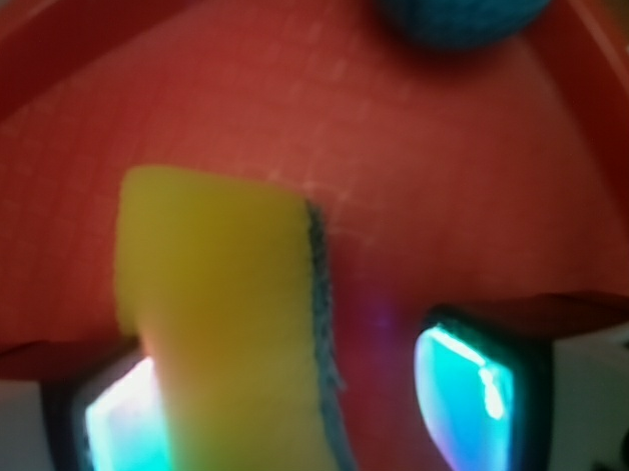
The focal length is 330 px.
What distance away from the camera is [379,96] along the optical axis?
0.285ft

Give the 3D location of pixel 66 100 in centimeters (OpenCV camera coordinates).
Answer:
(-6.6, -3.6, 8.0)

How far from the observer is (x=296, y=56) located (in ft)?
0.284

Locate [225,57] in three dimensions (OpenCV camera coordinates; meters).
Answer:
(-0.023, -0.047, 0.085)

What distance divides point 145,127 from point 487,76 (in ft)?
0.299

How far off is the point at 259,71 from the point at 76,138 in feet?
0.167

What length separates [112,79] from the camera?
82 mm

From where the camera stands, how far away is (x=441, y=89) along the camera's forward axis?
0.287 ft

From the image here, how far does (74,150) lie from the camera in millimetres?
80

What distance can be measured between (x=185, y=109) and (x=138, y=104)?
1.2cm

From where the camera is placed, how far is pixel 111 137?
0.265ft

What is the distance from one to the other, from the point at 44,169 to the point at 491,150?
0.117 meters

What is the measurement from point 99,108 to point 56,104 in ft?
0.041

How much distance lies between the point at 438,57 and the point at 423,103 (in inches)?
0.55

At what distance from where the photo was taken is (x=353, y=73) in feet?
0.286

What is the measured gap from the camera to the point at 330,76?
0.285 ft

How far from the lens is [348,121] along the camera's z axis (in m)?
0.086

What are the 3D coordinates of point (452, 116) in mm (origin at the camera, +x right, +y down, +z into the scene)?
(36, -31, 87)
